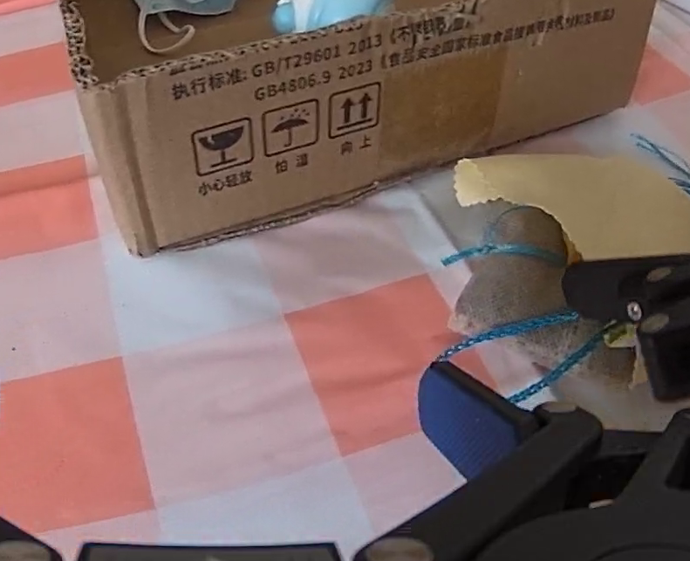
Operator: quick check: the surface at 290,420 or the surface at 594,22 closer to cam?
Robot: The surface at 290,420
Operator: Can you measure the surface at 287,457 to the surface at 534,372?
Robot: Approx. 8.3 centimeters
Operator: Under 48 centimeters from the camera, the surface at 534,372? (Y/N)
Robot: Y
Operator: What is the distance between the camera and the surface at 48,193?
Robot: Approx. 24.5 centimeters
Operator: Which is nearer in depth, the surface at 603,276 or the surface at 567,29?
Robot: The surface at 603,276
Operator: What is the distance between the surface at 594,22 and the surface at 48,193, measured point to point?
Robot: Approx. 23.8 centimeters
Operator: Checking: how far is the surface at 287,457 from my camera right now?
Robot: Approx. 18.5 centimeters
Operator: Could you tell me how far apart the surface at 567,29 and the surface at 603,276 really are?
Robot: Approx. 11.5 centimeters
